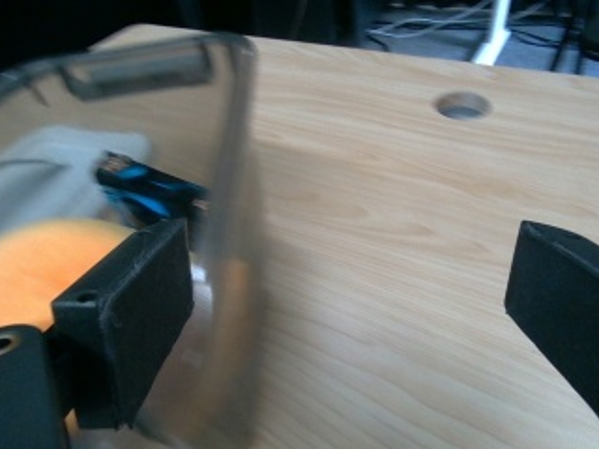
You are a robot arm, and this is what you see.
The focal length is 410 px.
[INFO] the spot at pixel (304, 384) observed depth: 9 inches
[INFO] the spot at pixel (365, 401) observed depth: 8 inches
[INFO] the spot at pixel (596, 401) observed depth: 3 inches
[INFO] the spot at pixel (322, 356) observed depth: 9 inches
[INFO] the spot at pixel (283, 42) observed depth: 21 inches
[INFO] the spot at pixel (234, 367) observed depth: 9 inches
